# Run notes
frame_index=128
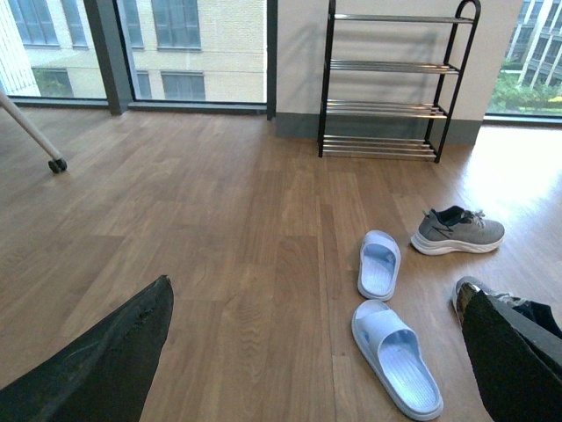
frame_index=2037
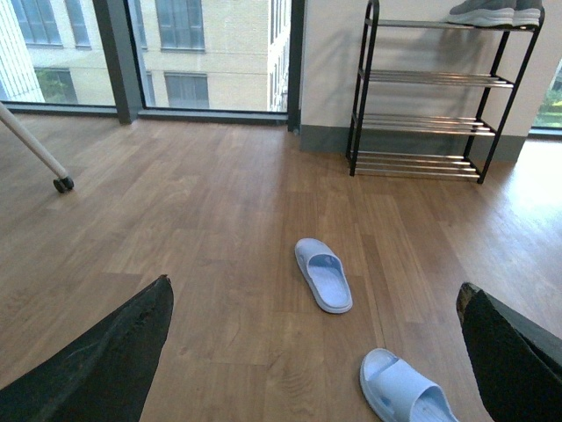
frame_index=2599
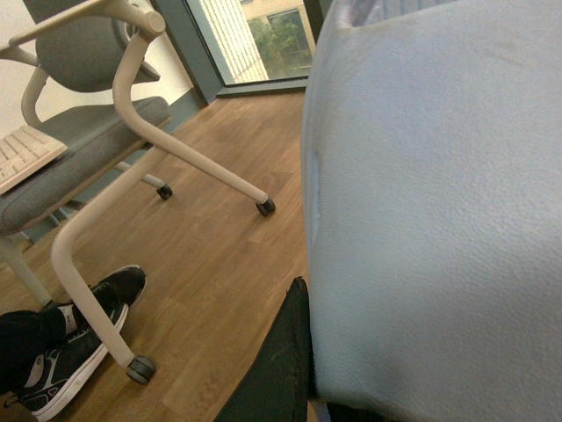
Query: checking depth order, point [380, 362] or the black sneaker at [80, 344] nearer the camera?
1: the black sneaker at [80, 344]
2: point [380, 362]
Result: 2
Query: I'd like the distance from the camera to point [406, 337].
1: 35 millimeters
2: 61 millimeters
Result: 2
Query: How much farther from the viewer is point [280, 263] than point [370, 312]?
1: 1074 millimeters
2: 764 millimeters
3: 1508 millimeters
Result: 2
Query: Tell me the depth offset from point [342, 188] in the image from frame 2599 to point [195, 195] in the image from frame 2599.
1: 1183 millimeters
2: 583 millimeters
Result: 1
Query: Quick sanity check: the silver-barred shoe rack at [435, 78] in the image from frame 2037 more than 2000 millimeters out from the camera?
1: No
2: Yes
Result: 1
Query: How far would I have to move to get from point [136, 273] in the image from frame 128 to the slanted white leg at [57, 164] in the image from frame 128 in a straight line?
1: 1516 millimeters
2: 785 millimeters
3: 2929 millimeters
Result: 2
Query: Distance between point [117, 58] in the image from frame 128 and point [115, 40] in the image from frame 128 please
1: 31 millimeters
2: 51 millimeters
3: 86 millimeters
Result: 3
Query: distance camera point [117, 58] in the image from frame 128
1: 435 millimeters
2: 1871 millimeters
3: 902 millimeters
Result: 2
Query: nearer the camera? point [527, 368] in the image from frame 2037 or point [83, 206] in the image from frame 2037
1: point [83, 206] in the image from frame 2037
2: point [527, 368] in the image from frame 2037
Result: 2
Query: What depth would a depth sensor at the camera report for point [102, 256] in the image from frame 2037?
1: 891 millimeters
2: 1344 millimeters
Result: 1
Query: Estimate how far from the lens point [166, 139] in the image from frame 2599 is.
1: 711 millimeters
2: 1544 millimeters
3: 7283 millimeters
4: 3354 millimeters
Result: 1
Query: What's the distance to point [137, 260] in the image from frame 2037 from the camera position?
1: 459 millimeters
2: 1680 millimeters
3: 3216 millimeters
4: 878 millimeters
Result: 4
